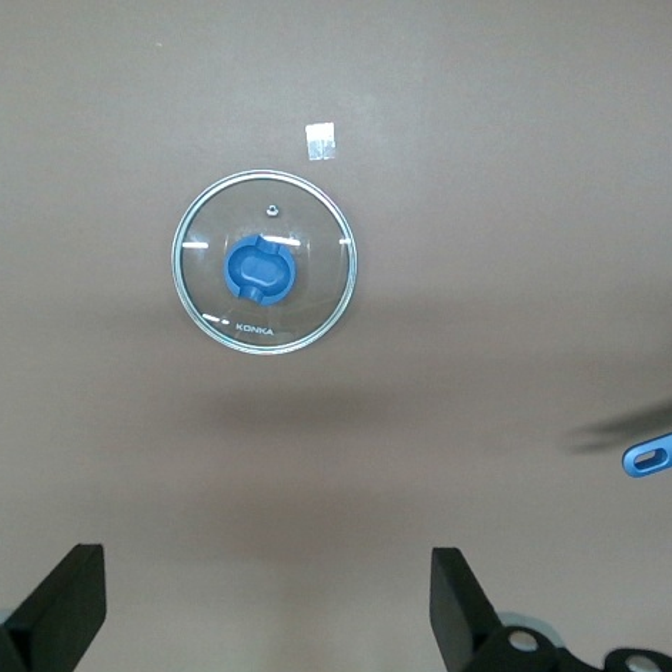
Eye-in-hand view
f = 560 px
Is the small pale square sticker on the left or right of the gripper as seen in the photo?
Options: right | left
right

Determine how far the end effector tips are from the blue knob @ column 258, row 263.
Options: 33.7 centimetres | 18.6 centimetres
33.7 centimetres

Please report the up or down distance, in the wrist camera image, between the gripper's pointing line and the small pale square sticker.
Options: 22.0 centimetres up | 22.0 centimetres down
22.0 centimetres up

